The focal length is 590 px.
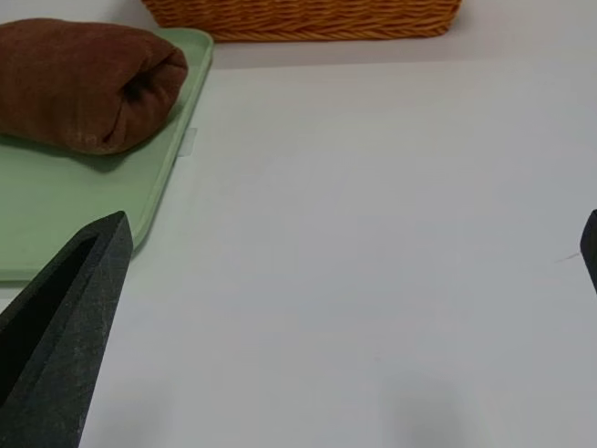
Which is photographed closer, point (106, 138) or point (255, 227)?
point (255, 227)

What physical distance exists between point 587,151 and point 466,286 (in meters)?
0.13

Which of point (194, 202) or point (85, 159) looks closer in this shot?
point (194, 202)

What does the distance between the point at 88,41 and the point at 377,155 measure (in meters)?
0.17

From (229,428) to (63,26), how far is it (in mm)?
249

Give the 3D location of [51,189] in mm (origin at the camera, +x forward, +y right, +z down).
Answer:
(324, -135, -19)

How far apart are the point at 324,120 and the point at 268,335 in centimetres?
17.1

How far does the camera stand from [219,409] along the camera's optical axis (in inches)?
8.44

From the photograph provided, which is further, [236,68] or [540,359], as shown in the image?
[236,68]

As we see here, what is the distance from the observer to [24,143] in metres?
0.36

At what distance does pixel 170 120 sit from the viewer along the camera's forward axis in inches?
14.66

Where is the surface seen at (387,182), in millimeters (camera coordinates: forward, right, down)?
(316, 47, -22)

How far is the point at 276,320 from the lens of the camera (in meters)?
0.25

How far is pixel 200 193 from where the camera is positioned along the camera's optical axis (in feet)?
1.04

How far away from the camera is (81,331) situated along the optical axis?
9.3 cm

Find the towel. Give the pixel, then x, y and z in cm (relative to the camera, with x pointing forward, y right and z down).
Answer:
(66,85), at (31.2, -12.0, -7.2)

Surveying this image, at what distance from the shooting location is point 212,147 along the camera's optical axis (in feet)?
1.16

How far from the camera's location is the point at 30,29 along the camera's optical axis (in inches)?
13.47
